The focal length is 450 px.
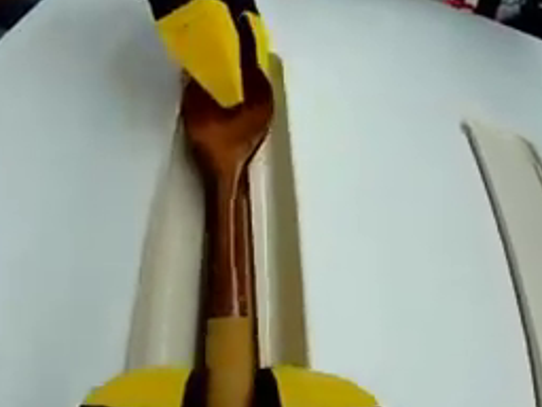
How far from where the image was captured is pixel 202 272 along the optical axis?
0.534 feet

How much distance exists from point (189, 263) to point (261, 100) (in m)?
0.083

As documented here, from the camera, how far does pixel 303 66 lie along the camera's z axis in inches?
11.04

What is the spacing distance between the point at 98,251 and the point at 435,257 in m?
0.144

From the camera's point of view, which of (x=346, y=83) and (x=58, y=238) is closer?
(x=58, y=238)

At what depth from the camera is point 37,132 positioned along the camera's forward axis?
191mm

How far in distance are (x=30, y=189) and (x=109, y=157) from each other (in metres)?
0.039

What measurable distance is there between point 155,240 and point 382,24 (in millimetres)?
293

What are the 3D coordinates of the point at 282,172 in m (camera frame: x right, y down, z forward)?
(0.005, -0.014, 0.208)

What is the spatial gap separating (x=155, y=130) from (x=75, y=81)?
6.2cm

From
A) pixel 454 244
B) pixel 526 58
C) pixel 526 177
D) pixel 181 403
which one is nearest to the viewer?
pixel 181 403

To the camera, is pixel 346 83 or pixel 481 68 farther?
pixel 481 68

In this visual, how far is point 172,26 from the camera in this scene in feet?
0.578

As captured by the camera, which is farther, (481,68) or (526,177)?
(481,68)

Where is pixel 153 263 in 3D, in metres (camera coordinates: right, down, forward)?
(-0.043, 0.023, 0.161)

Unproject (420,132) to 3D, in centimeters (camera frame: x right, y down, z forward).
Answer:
(9.1, -4.2, 25.8)

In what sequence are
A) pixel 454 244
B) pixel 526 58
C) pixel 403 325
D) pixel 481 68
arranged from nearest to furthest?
pixel 403 325 → pixel 454 244 → pixel 481 68 → pixel 526 58

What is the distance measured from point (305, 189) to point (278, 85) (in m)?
0.082

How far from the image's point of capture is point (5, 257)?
0.478 ft

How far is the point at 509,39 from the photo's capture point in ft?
1.416

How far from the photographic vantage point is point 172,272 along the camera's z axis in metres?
0.160

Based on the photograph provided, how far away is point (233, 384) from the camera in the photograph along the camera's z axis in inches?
4.77

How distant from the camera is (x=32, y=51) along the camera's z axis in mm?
234
